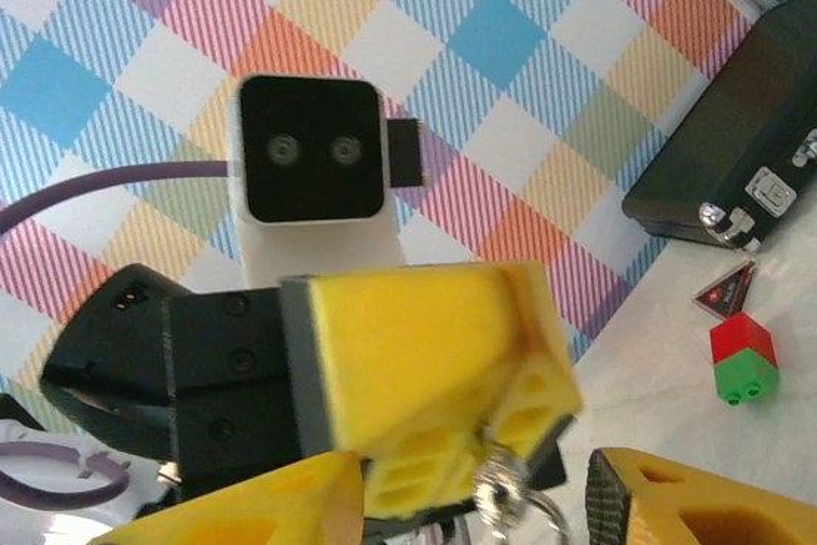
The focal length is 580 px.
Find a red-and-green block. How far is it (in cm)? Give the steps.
Pixel: (743, 349)
Opposite edges: (713, 364), (773, 351)
Span in pixels = √((773 - 713)² + (364 - 351)²) = 61 px
True span ≈ 4.3 cm
Distance from the camera = focal length · true span / span in pixels = 580 · 4.3 / 61 = 40.9 cm
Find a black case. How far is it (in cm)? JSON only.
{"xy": [813, 74], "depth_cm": 49.3}
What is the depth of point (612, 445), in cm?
52.9
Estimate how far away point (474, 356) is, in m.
0.09
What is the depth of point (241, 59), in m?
0.64
